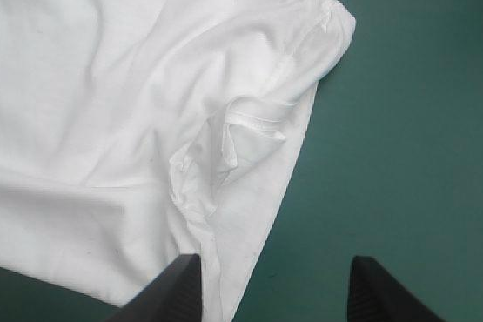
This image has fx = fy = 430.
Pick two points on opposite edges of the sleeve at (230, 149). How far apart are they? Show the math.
Actual size ≈ 7.6 cm
Opposite edges: (197, 135), (289, 174)
Size in the image = √((289 - 197)² + (174 - 135)²) = 100 px
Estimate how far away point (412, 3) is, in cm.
35.2
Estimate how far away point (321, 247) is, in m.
0.324
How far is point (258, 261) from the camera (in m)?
0.320
